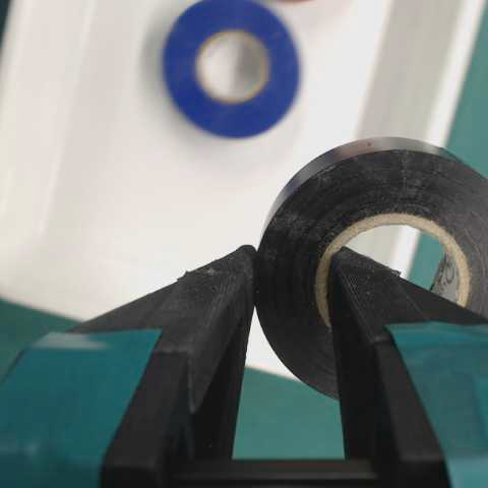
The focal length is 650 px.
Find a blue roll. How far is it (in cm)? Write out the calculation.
Location: (246, 117)
Opposite edges: (164, 68), (299, 68)
Span in the image = 299 - 164 = 135 px
Actual span: about 7.2 cm
Depth = focal length * actual span / span in the image = 650 * 7.2 / 135 = 34.7 cm
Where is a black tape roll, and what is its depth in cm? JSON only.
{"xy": [368, 183], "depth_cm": 14.2}
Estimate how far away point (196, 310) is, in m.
0.11
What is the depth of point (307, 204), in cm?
14.6
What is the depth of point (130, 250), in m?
0.38
